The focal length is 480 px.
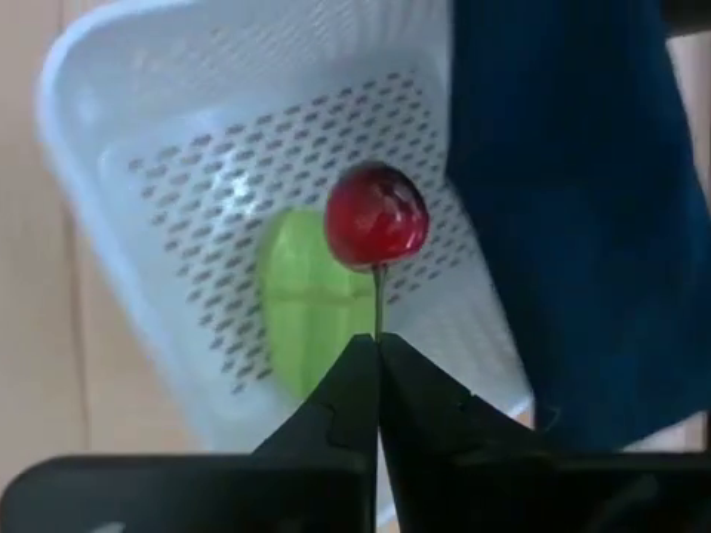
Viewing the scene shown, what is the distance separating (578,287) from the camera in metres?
0.175

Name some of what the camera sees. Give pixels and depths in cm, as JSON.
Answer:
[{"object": "white tupperware", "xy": [151, 104], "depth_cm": 17.8}]

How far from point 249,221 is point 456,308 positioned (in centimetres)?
12.1

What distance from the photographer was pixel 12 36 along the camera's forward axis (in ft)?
0.517

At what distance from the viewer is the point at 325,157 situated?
21.4cm

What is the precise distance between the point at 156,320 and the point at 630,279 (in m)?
0.177

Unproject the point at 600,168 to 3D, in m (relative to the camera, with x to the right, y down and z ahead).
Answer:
(0.087, -0.035, 0.176)

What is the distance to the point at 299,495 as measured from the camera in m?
0.035

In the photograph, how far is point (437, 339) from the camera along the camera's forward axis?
0.254 metres

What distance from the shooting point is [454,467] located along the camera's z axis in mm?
58

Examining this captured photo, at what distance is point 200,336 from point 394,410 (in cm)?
12.8

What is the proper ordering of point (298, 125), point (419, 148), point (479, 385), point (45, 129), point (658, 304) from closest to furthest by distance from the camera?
point (45, 129)
point (658, 304)
point (298, 125)
point (419, 148)
point (479, 385)

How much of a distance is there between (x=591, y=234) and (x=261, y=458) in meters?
0.170

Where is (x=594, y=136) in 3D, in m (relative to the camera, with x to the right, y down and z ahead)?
(0.084, -0.046, 0.174)

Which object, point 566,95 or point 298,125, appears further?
point 298,125

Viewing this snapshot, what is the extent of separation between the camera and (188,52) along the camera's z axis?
18.1 centimetres

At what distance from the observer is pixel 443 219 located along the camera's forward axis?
24.5cm

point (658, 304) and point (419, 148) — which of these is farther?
point (419, 148)
